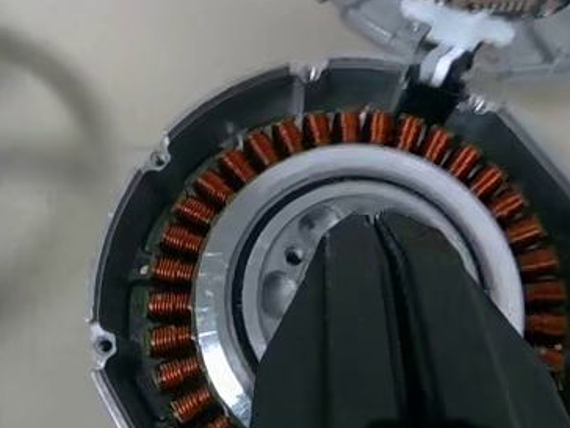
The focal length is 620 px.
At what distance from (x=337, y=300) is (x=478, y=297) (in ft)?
0.053

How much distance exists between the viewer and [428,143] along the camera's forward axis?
12.3 cm

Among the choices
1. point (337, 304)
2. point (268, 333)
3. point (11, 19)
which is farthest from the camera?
point (11, 19)

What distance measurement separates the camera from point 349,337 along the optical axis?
6.7 centimetres

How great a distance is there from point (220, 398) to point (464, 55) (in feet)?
0.260

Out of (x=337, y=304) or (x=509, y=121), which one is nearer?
(x=337, y=304)

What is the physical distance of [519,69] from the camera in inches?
4.78

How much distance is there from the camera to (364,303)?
72 millimetres

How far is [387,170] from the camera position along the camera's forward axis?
0.392 ft

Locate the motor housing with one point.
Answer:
(279,292)

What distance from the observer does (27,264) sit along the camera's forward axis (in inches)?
5.23

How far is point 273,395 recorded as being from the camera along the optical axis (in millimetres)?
66

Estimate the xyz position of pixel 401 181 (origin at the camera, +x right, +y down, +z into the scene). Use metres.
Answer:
(0.023, -0.006, 0.119)

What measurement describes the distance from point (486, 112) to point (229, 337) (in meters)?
0.065

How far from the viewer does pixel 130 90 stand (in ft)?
0.477

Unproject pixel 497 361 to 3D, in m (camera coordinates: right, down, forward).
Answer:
(0.022, 0.015, 0.063)

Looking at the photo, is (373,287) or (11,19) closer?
(373,287)
